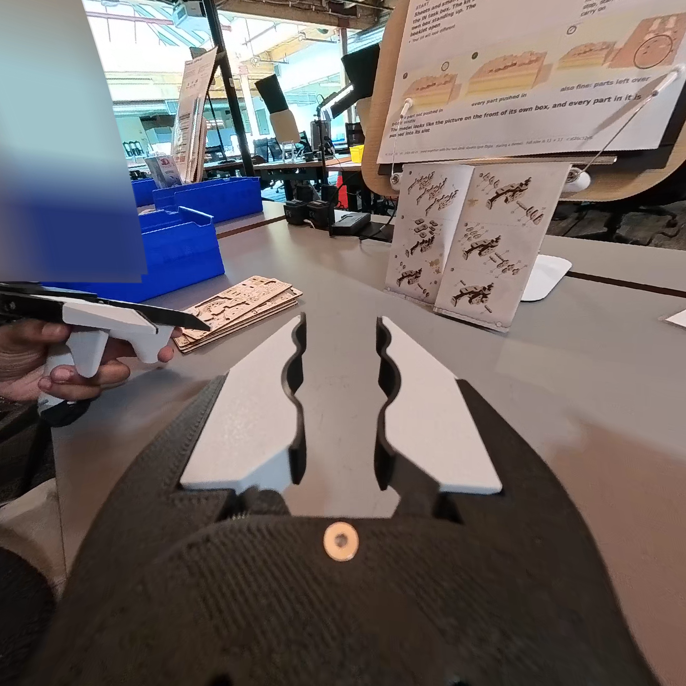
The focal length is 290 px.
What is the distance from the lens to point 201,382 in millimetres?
302

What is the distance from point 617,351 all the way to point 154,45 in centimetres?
734.5

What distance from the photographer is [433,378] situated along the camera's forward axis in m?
0.092

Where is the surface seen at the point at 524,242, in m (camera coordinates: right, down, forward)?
(0.183, -0.101, 0.289)

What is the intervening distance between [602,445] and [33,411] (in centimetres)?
167.5

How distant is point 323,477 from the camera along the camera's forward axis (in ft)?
0.673

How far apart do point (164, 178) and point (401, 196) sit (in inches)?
38.88

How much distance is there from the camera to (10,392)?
25.5 centimetres

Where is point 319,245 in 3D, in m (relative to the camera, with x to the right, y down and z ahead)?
(-0.051, -0.217, 0.640)

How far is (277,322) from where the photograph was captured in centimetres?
38.7

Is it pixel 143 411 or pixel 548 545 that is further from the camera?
pixel 143 411

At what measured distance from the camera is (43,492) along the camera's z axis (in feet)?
0.985

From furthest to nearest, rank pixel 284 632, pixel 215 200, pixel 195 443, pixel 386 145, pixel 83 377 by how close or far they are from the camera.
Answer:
1. pixel 215 200
2. pixel 386 145
3. pixel 83 377
4. pixel 195 443
5. pixel 284 632

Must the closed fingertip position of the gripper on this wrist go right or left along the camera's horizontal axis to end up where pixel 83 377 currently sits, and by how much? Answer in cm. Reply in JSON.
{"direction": "left", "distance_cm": 22.9}

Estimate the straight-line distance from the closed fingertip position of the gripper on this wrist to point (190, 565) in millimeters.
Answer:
120

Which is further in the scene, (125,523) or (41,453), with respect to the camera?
(41,453)

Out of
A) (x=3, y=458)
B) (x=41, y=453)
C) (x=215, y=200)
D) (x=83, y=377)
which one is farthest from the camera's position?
(x=3, y=458)

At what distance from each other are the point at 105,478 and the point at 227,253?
21.59 inches

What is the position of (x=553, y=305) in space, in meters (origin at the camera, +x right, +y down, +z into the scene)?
(0.258, -0.046, 0.352)

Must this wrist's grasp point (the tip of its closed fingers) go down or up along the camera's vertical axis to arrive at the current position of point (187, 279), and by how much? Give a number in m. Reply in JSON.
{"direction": "up", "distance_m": 0.098}

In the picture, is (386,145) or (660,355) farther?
(386,145)

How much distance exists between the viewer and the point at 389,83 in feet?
1.251

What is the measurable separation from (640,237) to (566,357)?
9.925 ft

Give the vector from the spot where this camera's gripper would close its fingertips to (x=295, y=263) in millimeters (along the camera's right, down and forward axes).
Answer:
(-93, -141, 408)

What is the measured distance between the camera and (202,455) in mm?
68

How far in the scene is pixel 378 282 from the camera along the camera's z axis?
1.498ft

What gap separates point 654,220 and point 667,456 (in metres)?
3.593
